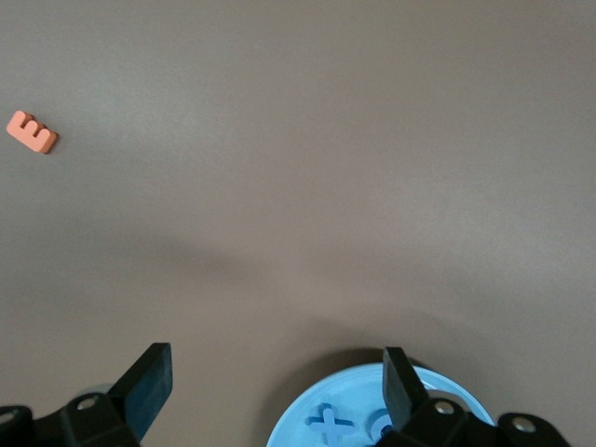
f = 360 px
What is the distance between the camera and pixel (369,333)?
(A) 30.3 centimeters (B) 50.7 centimeters
-> (A) 30.3 centimeters
What is the direct line distance between pixel (348,402) and pixel (108,135)?
(A) 56.1 centimeters (B) 29.5 centimeters
-> (B) 29.5 centimeters
Please verify whether the lens is less than 50 centimeters from pixel (412,222).
(A) Yes (B) No
-> (A) Yes
dist pixel (472,364) to pixel (412,222)?
(A) 23.5 centimeters (B) 13.4 centimeters (C) 7.7 centimeters (D) 4.4 centimeters
-> (B) 13.4 centimeters
Give me the depth of pixel (472,364).
(A) 192.1 centimeters (B) 104.1 centimeters (C) 56.5 centimeters (D) 30.6 centimeters
-> (D) 30.6 centimeters
